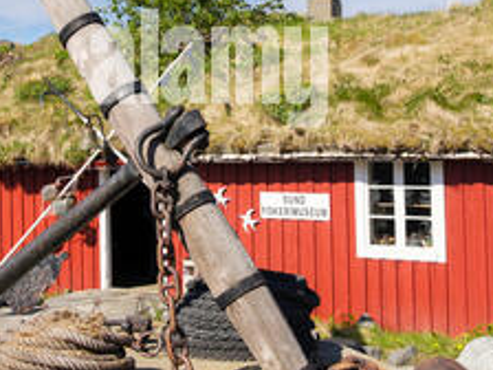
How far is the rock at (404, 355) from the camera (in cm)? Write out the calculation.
Endpoints: (388, 362), (417, 351)
Real size ≈ 40.7 cm
Size in pixels = √((417 − 388)² + (362 − 351)²) = 31 px
Focal length ≈ 720 px
Distance = focal length × real size ÷ size in pixels = 720 × 40.7 ÷ 31 = 945.3 cm
